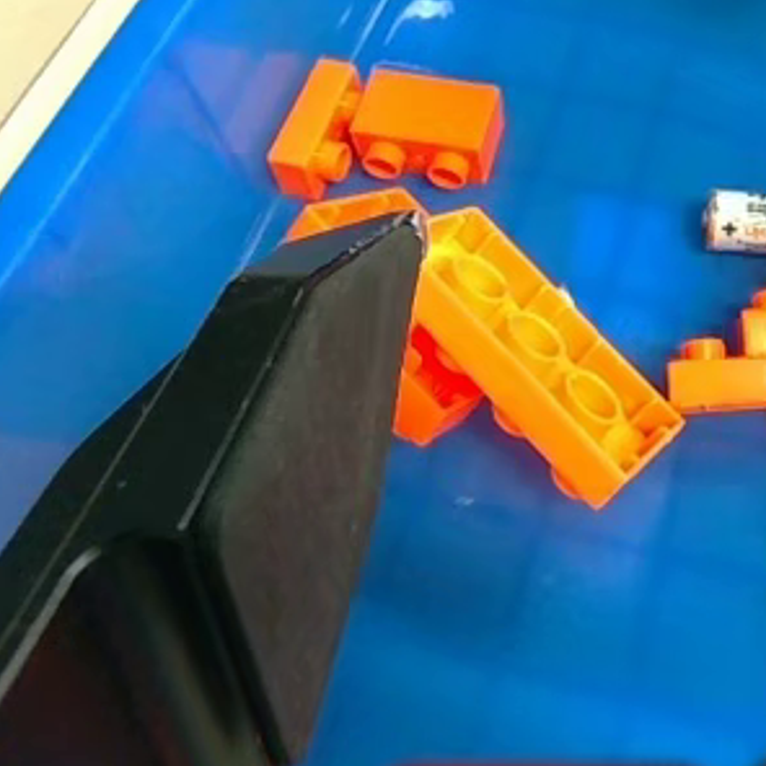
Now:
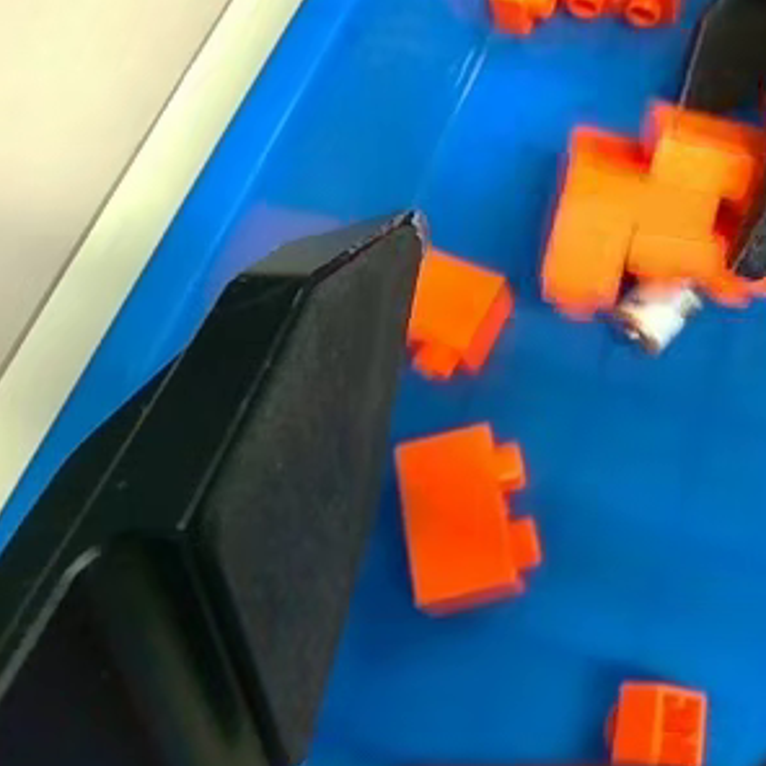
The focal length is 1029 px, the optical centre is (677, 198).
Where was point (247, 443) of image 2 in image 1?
on the gripper
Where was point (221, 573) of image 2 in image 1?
on the gripper
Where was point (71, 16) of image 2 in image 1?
out of view
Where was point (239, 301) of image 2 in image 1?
on the gripper
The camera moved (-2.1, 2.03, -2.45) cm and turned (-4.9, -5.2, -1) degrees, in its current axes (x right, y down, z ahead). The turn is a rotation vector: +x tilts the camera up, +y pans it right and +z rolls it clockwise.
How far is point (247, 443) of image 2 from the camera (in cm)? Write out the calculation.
Match in image 1: it moves with the camera, so can't triangulate
Estimated depth ≈ 6.4 cm
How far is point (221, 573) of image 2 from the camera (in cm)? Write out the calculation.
Match in image 1: it moves with the camera, so can't triangulate
Estimated depth ≈ 6.0 cm
